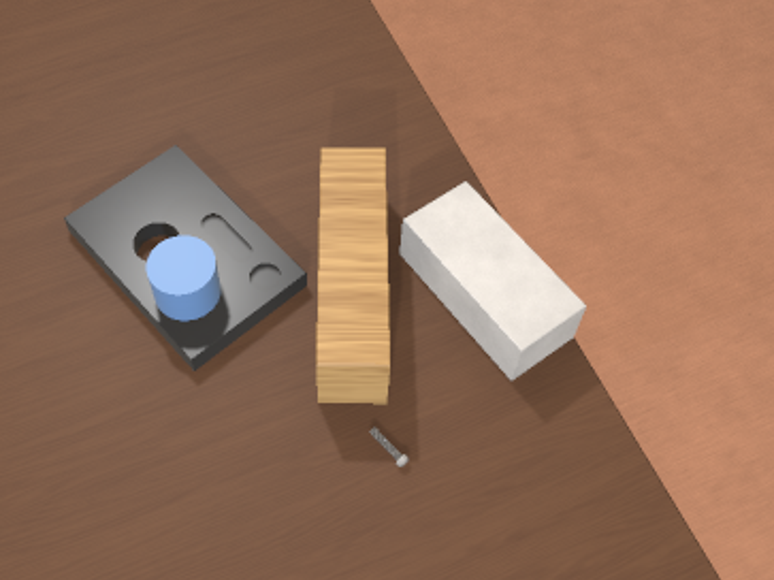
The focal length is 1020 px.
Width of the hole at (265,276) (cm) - 2.5 cm
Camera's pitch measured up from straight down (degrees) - 30°
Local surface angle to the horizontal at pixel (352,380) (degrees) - 90°
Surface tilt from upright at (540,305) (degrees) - 90°
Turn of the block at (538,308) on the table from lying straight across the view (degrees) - 53°
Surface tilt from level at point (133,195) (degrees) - 0°
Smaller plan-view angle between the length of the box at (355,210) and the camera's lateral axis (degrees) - 89°
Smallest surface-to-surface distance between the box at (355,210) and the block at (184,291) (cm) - 1.0 cm
